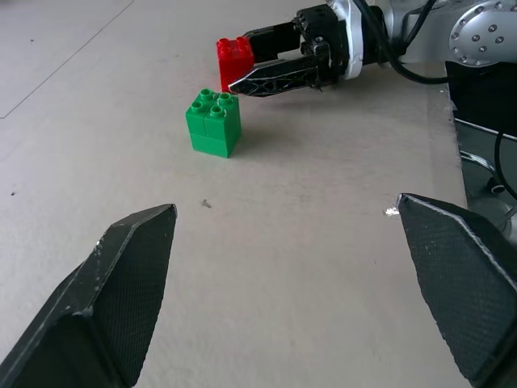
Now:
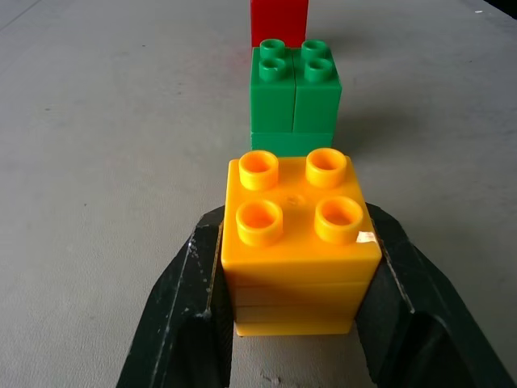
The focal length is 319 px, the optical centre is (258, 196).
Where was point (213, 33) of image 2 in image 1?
hidden
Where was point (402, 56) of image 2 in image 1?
[341, 101]
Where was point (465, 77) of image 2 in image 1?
[370, 126]
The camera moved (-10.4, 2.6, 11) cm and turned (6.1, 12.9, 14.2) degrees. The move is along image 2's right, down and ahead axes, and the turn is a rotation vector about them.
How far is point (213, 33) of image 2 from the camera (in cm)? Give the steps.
In image 1: hidden, so can't triangulate
Depth ≈ 23.2 cm
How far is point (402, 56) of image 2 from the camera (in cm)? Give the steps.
In image 1: (341, 101)
Lens distortion: small
With the camera's turn undone = (341, 101) rotated by (-6.1, -12.9, -14.2) degrees = (247, 131)
Shift in x = 247 - 402 = -155 px
Pixels from centre = 247 - 258 = -11 px
Depth = (focal length · move right - pixels from centre · move ahead) / shift = (319 · (-10.4) - (-11) · 11) / (-155) = (-3317.6 - (-121)) / (-155) = -3196.6 / (-155) = 20.6 cm
